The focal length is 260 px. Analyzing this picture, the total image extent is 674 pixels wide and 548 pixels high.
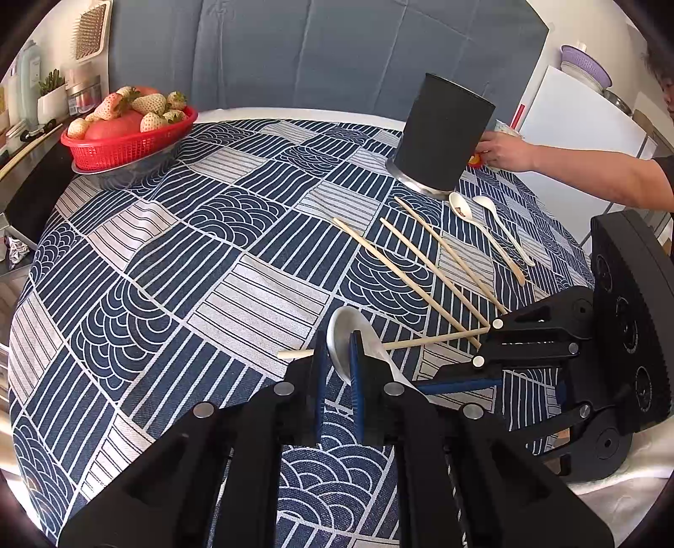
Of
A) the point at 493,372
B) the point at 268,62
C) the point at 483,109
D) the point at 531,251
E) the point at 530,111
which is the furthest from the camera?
the point at 530,111

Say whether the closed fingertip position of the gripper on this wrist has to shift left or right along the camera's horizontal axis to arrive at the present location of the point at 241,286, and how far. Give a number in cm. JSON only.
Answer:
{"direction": "left", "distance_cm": 6.5}

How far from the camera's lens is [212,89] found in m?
0.354

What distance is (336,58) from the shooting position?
38.9 cm

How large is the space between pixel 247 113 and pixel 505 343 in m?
0.514

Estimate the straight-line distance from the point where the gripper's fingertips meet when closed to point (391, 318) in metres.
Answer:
0.066

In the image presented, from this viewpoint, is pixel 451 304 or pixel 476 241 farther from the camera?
pixel 476 241

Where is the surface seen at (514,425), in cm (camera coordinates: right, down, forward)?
(14.0, 11.8, 14.2)

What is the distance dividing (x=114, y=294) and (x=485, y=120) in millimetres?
429

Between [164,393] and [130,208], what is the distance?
0.613 feet

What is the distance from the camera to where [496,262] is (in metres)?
0.272

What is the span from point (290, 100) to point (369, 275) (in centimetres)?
44.4

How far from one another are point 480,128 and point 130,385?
425 mm

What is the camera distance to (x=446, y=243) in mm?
259

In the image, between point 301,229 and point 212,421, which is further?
point 301,229

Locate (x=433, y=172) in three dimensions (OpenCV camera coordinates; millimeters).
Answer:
(130, -135, 310)

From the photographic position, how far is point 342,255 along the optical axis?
213 mm

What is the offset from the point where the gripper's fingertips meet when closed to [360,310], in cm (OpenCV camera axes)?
(1.8, -0.9, 5.2)

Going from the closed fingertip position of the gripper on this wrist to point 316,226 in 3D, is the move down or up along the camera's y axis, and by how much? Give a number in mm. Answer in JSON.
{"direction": "up", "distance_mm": 77}

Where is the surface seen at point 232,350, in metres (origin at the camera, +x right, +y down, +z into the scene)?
(-0.062, 0.045, 0.142)

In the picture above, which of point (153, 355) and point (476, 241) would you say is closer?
point (153, 355)

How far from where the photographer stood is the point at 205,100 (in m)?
0.367

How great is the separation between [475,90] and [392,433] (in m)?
0.841

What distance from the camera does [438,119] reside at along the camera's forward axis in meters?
0.259

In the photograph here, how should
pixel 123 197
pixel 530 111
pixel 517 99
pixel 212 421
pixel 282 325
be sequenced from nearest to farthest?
pixel 212 421
pixel 282 325
pixel 123 197
pixel 517 99
pixel 530 111

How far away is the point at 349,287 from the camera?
19.3 centimetres

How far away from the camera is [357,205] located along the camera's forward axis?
0.269 metres
